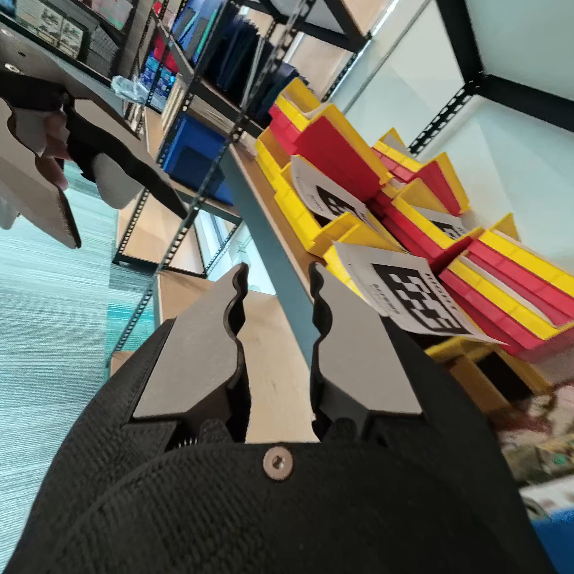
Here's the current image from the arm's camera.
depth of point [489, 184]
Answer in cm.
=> The depth is 78 centimetres.
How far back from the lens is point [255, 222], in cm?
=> It's roughly 51 centimetres from the lens.
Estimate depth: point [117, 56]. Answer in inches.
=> 134 inches.
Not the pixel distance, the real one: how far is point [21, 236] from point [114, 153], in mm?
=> About 1786 millimetres.
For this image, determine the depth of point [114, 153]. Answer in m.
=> Estimated at 0.18 metres.
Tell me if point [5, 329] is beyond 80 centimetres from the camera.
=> yes
